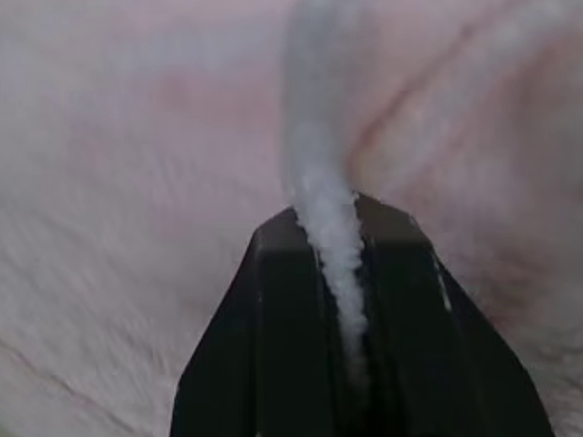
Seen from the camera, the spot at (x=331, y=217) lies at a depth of 3 in.
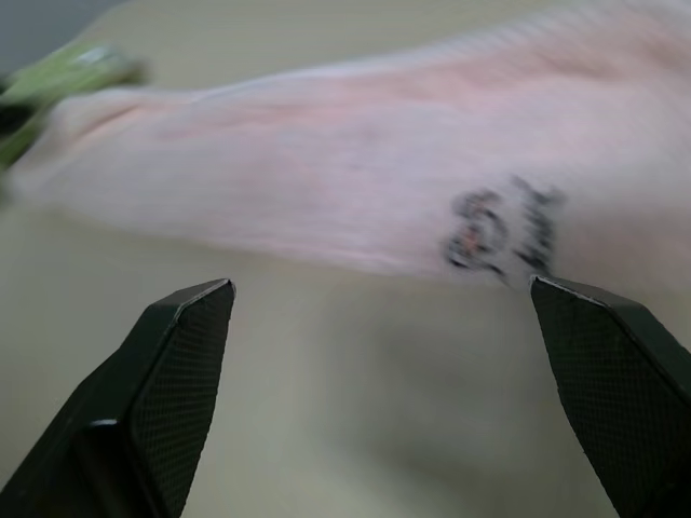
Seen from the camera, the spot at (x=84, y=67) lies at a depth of 16 in.
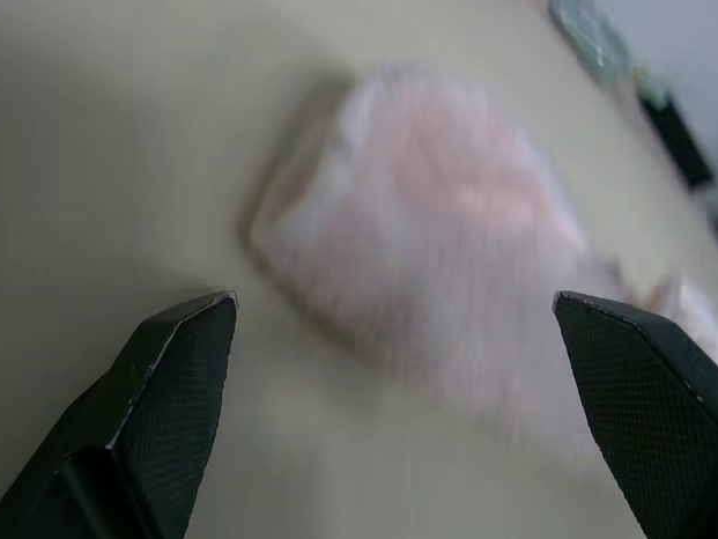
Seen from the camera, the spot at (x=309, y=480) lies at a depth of 4 in.
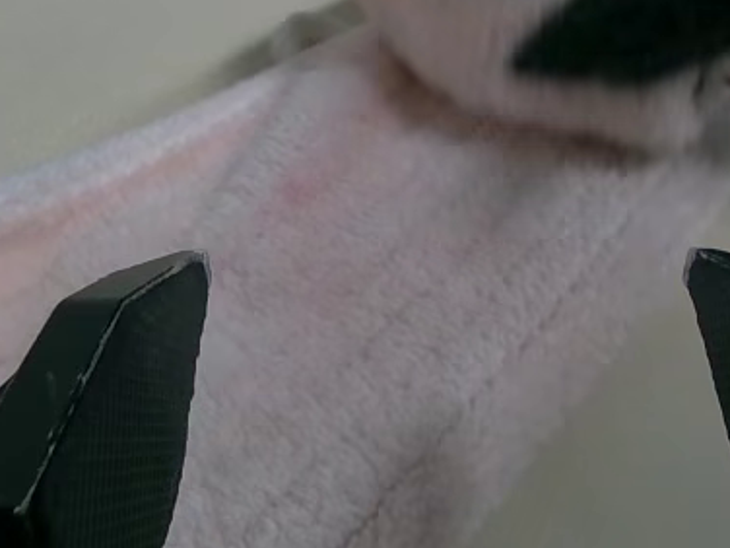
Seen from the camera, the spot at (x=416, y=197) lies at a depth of 7 in.
